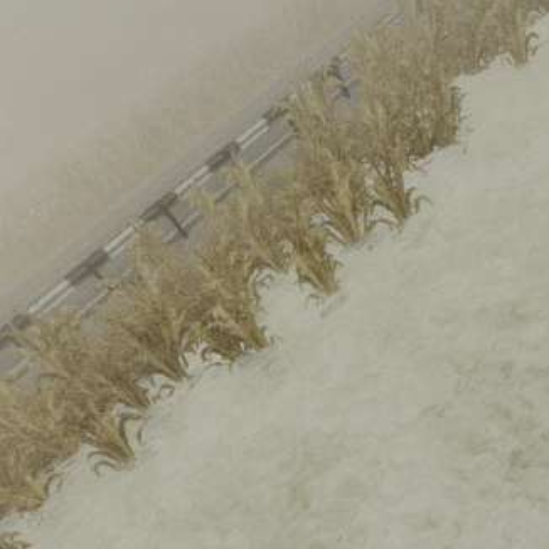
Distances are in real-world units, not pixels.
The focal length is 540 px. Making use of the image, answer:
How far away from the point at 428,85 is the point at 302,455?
6997 millimetres

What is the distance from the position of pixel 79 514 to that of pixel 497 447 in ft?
19.5

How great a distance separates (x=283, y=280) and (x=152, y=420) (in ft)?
10.1

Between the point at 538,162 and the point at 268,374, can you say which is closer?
the point at 268,374

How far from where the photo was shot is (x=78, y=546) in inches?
281

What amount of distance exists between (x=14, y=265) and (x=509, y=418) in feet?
62.8

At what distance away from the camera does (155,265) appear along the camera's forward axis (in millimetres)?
10184

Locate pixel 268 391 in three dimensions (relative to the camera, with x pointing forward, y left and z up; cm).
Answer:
(758, 5, -171)

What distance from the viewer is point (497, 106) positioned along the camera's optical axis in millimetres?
11275

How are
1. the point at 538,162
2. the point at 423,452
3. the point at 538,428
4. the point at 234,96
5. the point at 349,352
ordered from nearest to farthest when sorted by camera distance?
the point at 538,428 < the point at 423,452 < the point at 349,352 < the point at 538,162 < the point at 234,96

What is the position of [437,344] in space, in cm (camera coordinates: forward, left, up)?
(638, -202, -88)

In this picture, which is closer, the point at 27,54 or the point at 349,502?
the point at 349,502

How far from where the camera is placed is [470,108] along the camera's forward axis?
12.0 metres

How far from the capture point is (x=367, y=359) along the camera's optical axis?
6.90 metres

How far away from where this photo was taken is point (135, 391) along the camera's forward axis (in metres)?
7.77

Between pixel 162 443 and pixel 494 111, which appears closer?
pixel 162 443

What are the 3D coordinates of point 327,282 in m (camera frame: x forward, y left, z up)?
(7.61, -0.79, -0.16)

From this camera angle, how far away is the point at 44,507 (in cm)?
745

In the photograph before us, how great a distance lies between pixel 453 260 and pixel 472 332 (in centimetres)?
173

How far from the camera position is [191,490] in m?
6.75

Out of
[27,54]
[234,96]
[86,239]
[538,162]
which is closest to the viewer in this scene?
[538,162]
